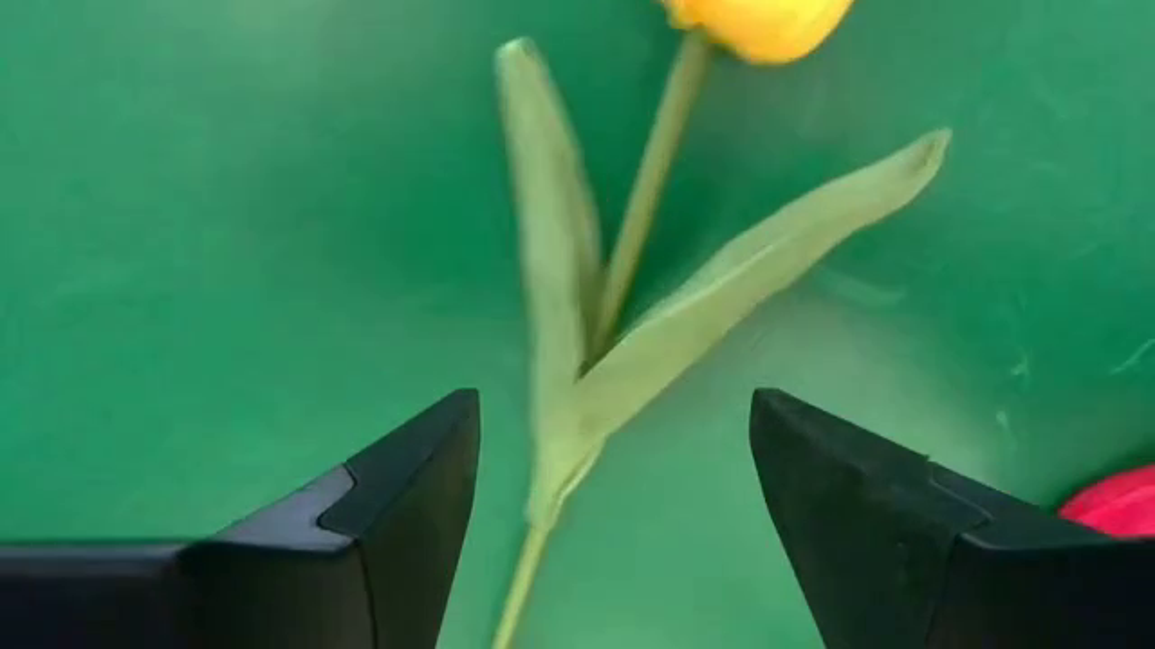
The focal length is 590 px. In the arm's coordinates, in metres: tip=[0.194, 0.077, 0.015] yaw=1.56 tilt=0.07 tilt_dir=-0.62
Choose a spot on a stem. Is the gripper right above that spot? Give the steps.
Stem: pixel (630, 237)
Going straight down, the gripper lands at: (629, 397)
Error right in the image: about 0.000 m
Error up in the image: about 0.029 m
Image right, in the arm's axes = (cos(yaw), sin(yaw)) = (cos(1.56), sin(1.56)) = (0.011, 1.000)
Image up, in the arm's axes = (-sin(yaw), cos(yaw)) = (-1.000, 0.011)
Move = error right * image right + error up * image up = 0.000 * (0.011, 1.000) + 0.029 * (-1.000, 0.011) = (-0.029, 0.000) m
Goal = tip + move = (0.194, 0.077) + (-0.029, 0.000) = (0.165, 0.077) m
Distance to move = sqrt((-0.029)^2 + 0.000^2) = 0.029 m
Lined up (within 0.02 m)? 0.029 >= 0.02, so no
